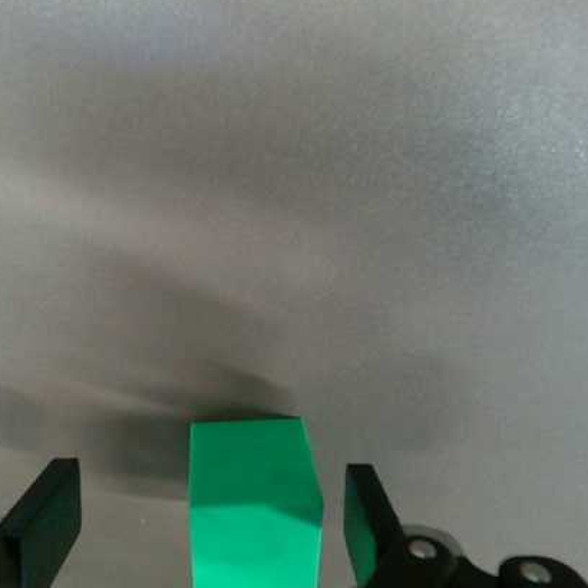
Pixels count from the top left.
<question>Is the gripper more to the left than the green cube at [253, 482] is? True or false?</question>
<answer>True</answer>
